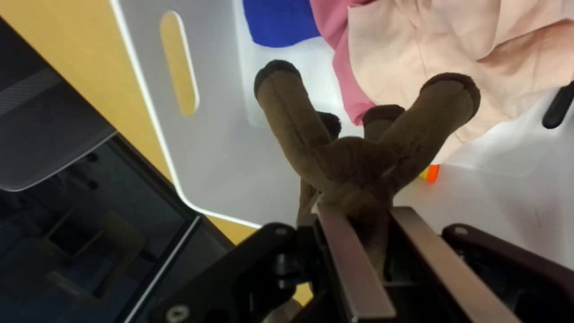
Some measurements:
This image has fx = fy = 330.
The depth of the spot at [477, 247] is 11.3 cm.
The moose near [359, 163] lies at roughly 13.1 cm from the camera.
Comparing how far the spot at [214, 103] and the spot at [331, 276] are from the camera, the farther is the spot at [214, 103].
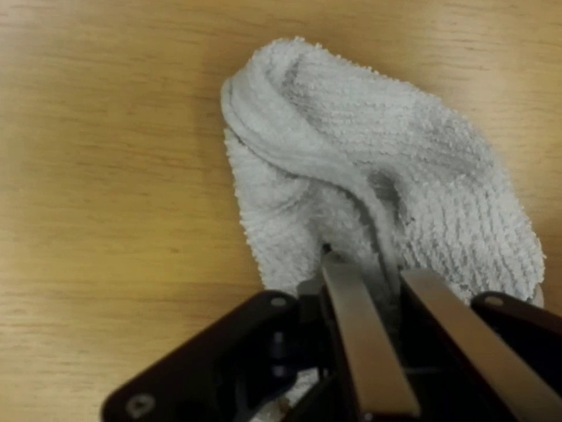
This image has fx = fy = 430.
The depth of the cloth near [447, 164] is 15.0 cm.
The spot at [554, 296] lies at roughly 21.7 cm from the camera.
Comparing how far the spot at [185, 184] and the spot at [515, 231] are from the camera, the farther is the spot at [185, 184].
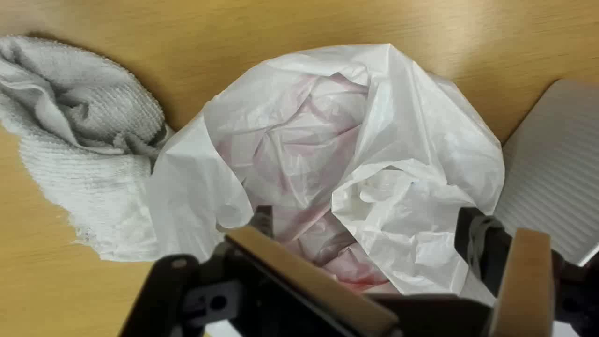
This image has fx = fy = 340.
The depth of the gray towel near [94, 117] is 30.7 cm.
The crinkly white bag near [323, 150] lies at roughly 37.6 cm from the camera.
Comparing how far the spot at [319, 230] and the spot at [251, 61] are from the camera, the farther is the spot at [319, 230].
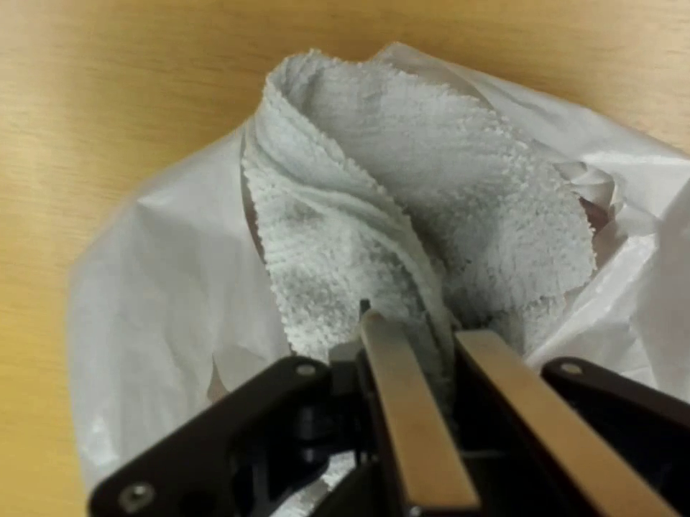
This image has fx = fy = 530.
The depth of the yellow wooden tabletop near [1, 137] is 25.6 cm.
The spot at [310, 160] lies at roughly 14.4 cm from the camera.
Comparing how far the spot at [50, 182] and the spot at [624, 280] are from the camera, the farther is the spot at [50, 182].
